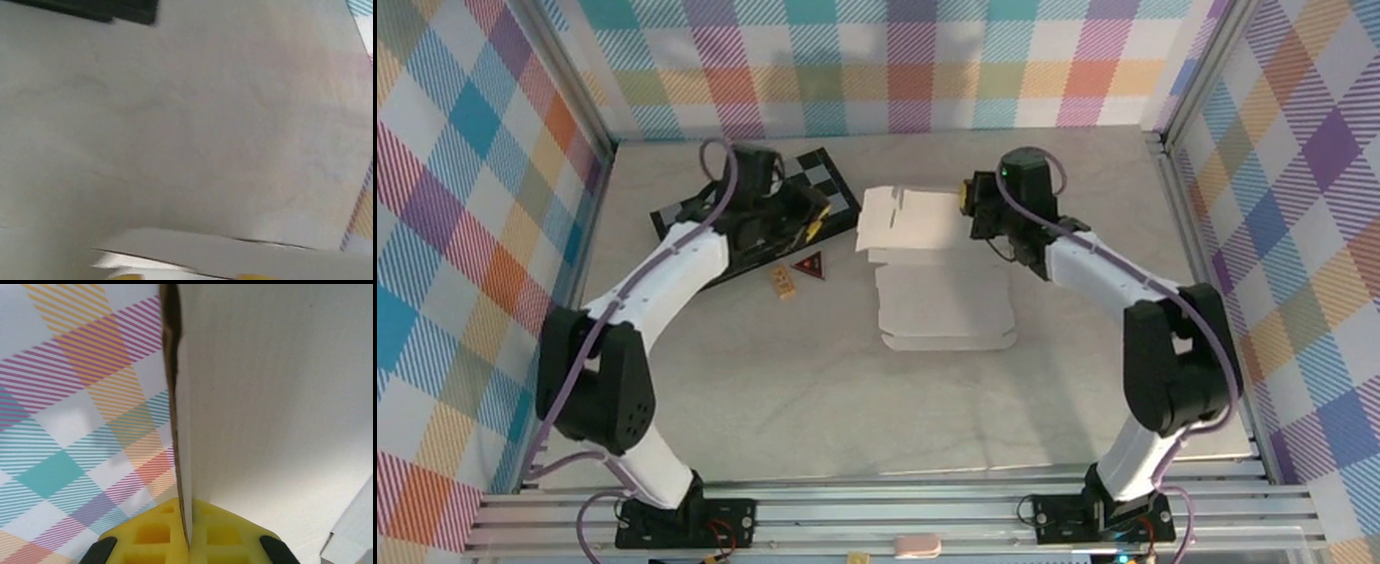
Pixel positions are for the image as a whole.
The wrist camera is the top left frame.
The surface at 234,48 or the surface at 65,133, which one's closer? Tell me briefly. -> The surface at 65,133.
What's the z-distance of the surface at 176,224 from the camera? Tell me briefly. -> Depth: 0.358 m.
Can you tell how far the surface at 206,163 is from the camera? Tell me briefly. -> 0.374 m.
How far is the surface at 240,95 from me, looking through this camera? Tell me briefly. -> Roughly 0.389 m from the viewpoint.
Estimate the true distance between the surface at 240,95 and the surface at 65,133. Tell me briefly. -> Straight line: 0.185 m.
